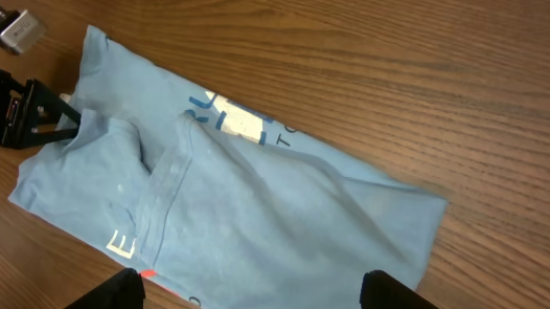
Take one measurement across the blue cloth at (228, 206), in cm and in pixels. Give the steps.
Real span ≈ 19.8 cm
Edges: (184, 296), (271, 119)
Apparent span = √((271 - 184)² + (296 - 119)²) = 197 px
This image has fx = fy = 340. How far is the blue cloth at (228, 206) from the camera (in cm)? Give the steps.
Distance = focal length · real span / apparent span = 340 · 19.8 / 197 = 34.2 cm
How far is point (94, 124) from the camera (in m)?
0.382
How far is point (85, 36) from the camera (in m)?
0.439
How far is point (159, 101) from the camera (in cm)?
38.7
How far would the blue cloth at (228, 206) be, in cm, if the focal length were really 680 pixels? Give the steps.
Distance = focal length · real span / apparent span = 680 · 19.8 / 197 = 68.3 cm
